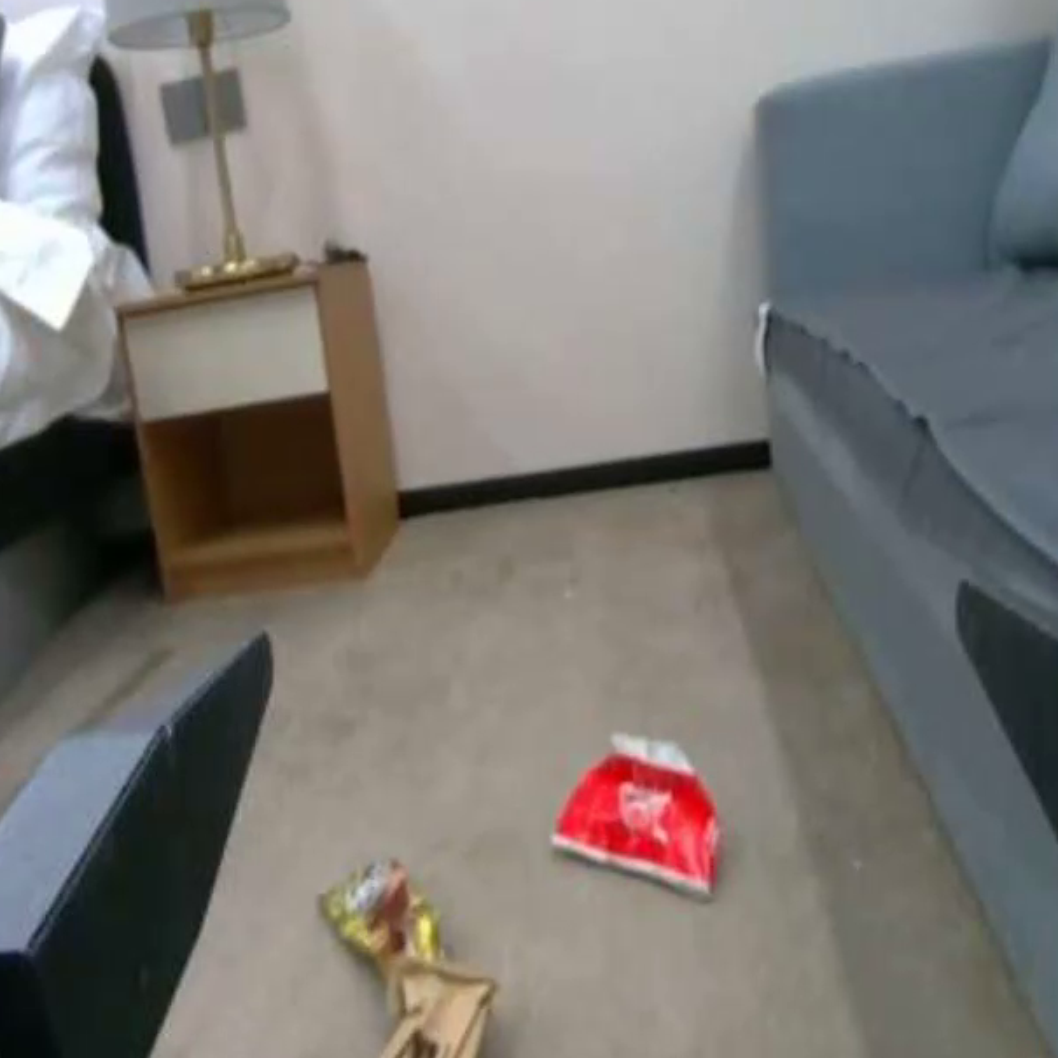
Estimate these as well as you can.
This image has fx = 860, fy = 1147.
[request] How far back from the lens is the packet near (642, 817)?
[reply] It's roughly 0.815m from the lens.
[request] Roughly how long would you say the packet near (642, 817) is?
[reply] My estimate is 0.150m.
